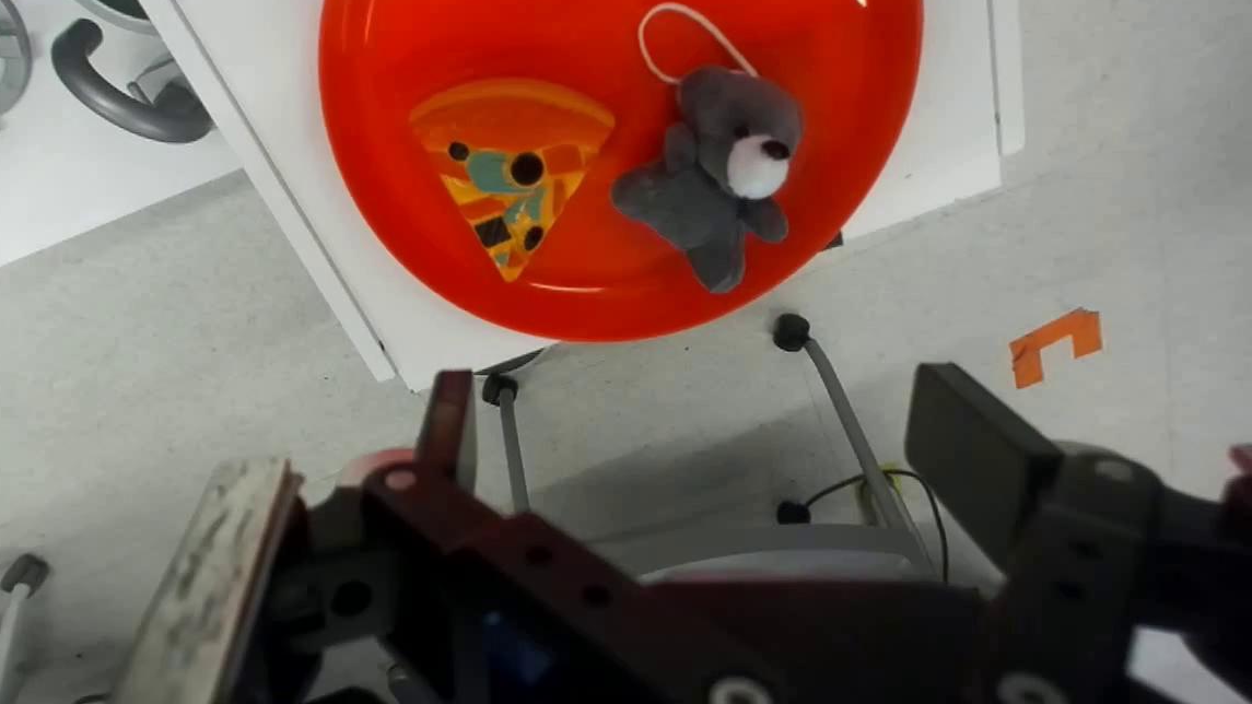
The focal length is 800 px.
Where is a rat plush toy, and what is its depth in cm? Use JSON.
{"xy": [693, 208], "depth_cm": 25.4}
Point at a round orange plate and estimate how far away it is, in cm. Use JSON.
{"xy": [530, 4], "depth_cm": 24.9}
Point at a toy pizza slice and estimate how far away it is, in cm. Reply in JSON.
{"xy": [510, 174], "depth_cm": 25.8}
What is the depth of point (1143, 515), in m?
0.104
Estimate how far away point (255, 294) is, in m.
1.270
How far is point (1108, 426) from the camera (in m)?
1.446
